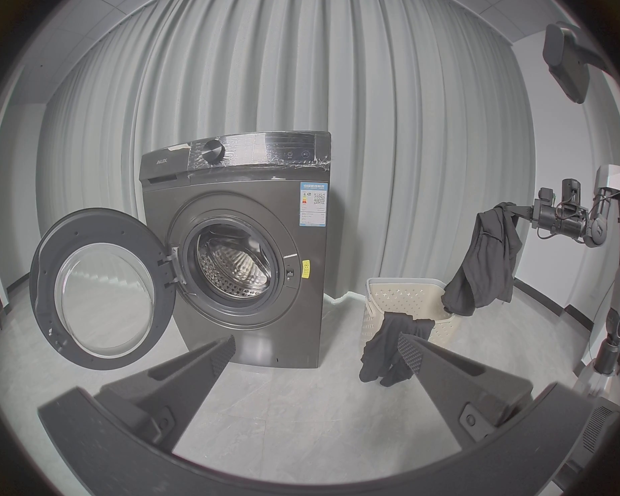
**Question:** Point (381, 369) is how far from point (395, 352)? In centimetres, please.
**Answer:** 8.0 centimetres

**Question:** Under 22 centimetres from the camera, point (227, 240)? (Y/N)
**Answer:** N

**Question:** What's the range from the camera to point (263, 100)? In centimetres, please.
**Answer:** 78.2 centimetres

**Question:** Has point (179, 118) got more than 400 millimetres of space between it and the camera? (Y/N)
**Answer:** Y

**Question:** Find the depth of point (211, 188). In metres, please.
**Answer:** 0.414 metres

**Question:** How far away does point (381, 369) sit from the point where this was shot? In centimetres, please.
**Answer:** 47.9 centimetres

